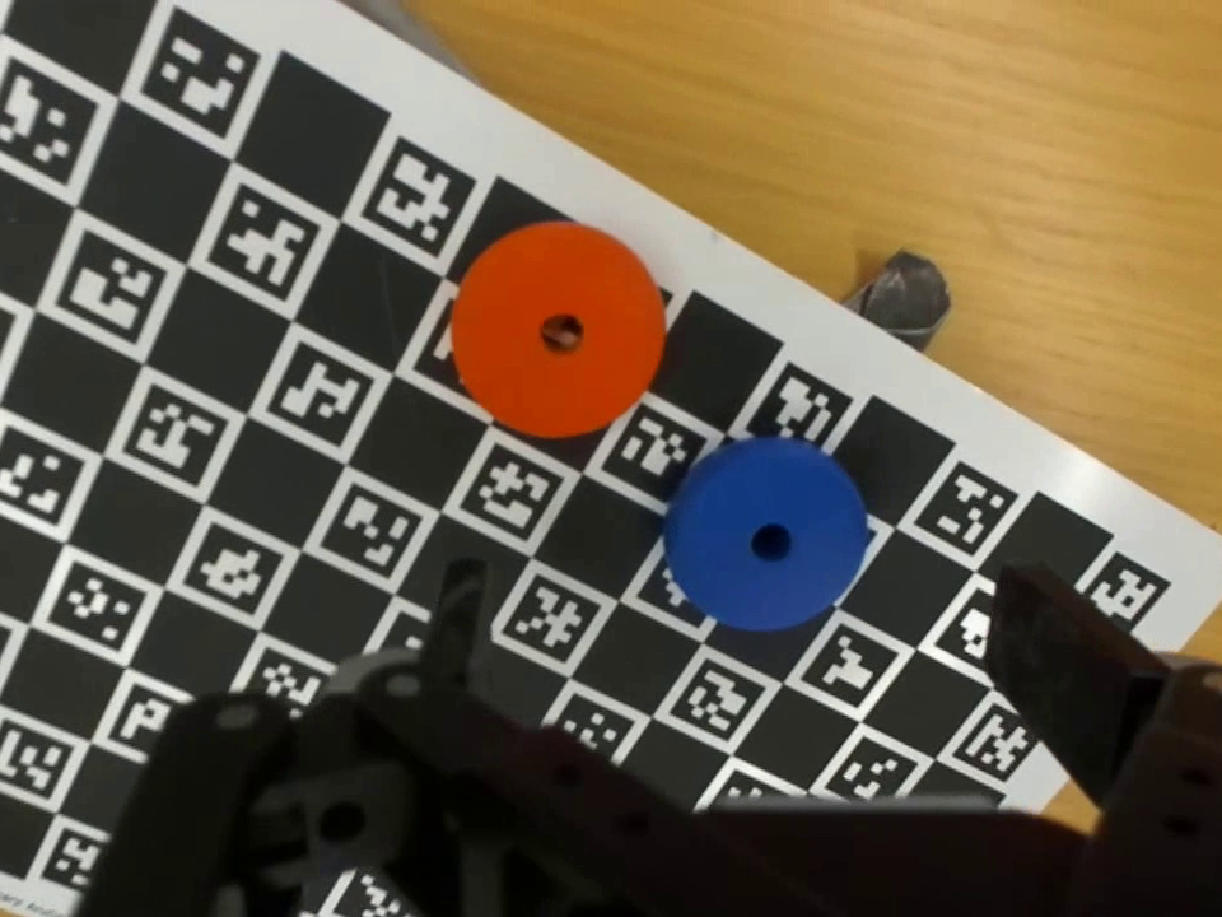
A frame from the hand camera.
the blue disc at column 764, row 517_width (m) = 0.037
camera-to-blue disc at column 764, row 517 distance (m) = 0.171
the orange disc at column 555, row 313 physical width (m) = 0.037
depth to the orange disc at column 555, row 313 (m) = 0.158
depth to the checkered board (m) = 0.174
